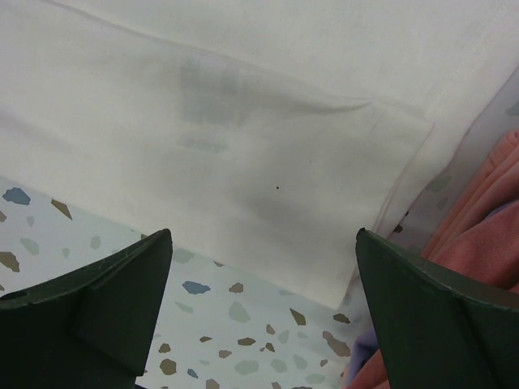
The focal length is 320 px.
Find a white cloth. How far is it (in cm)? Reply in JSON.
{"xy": [148, 133], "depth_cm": 18.9}
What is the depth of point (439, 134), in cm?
17.7
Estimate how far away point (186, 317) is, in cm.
24.1
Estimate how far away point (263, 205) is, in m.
0.201
